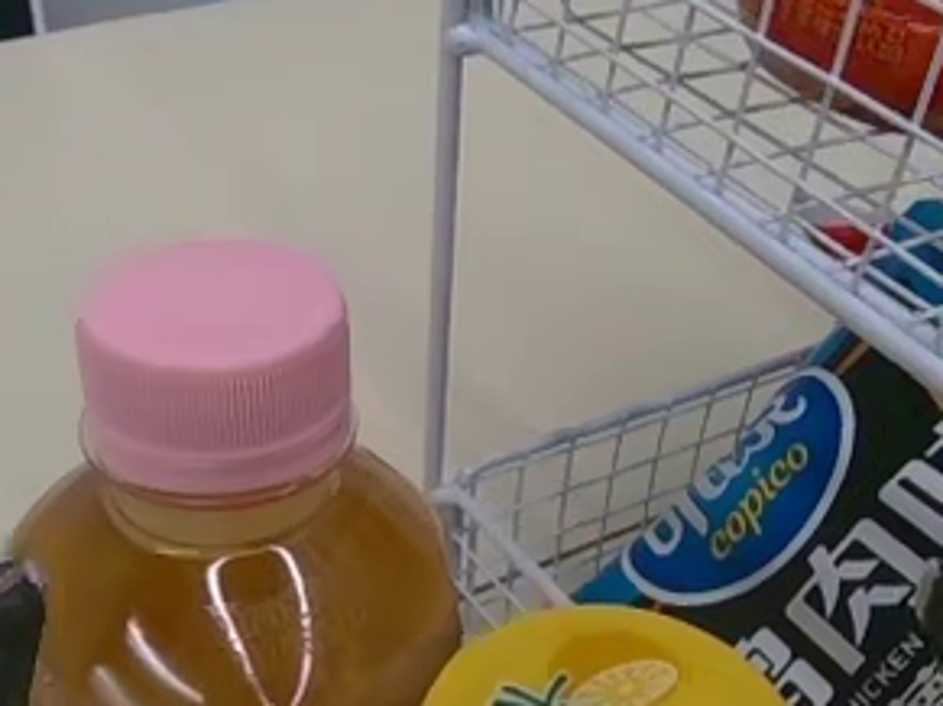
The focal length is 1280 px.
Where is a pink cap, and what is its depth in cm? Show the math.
Position in the image: (215, 341)
Opposite edges: (83, 380), (348, 356)
Apparent size = sqrt((348 - 83)^2 + (380 - 356)^2) = 266 px
Real size: about 2.8 cm
Distance from the camera = focal length * real size / apparent size = 1280 * 2.8 / 266 = 13.5 cm
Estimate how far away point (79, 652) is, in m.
0.148
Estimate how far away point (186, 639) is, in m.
0.145
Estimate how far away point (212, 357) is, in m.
0.130
